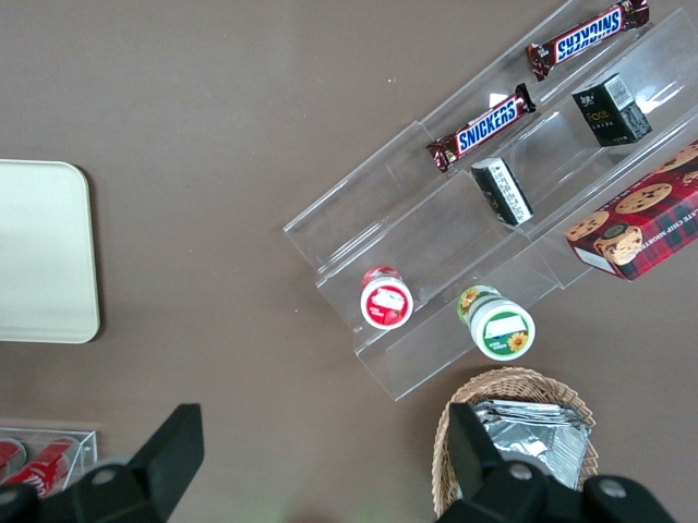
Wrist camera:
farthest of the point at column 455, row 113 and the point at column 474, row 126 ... The point at column 455, row 113.
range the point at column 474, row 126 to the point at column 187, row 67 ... 36.8 cm.
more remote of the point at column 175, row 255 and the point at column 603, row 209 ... The point at column 175, row 255.
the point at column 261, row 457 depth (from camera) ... 66.8 cm.
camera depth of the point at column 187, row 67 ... 55.4 cm.
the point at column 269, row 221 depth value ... 59.7 cm.
